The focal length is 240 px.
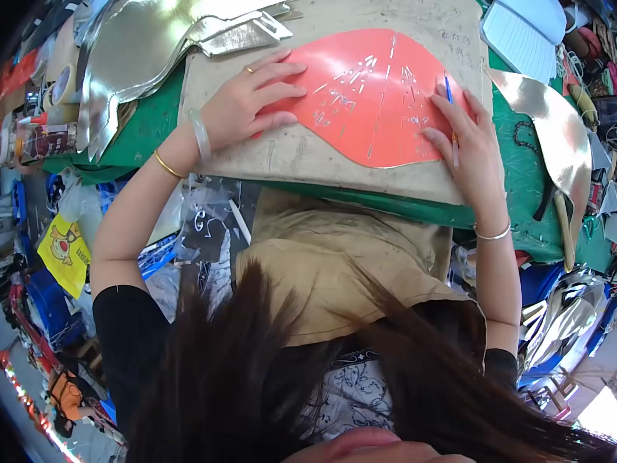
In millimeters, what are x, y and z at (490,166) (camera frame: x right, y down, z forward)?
(201, -73, 199)

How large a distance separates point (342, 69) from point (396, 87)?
0.216ft

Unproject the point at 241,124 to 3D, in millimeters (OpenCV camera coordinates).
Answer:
(-71, -109, 220)

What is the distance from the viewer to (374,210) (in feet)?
1.179

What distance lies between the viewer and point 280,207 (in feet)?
1.354

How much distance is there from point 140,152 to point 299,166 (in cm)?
27.1

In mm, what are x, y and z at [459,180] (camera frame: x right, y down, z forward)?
(176, -61, 233)

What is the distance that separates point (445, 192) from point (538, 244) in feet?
0.859

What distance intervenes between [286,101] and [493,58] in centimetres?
33.3

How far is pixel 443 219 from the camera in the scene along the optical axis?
0.991 feet

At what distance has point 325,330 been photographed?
145mm

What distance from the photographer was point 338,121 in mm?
248

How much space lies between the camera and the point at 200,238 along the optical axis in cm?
107.7

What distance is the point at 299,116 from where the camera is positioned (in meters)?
0.249

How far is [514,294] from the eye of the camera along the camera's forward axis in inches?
8.92

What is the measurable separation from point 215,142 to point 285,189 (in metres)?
0.177

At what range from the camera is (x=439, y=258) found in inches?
14.91

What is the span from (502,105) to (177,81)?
496mm
